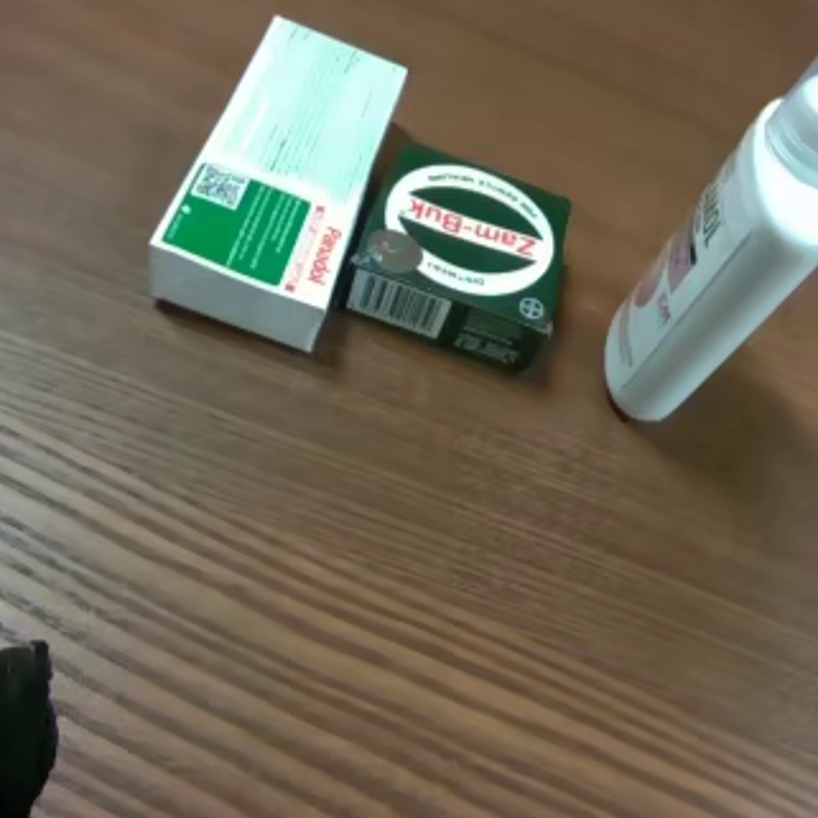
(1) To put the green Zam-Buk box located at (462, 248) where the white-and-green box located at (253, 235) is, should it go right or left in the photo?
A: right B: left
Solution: B: left
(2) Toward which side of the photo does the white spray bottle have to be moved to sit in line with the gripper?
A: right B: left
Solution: B: left
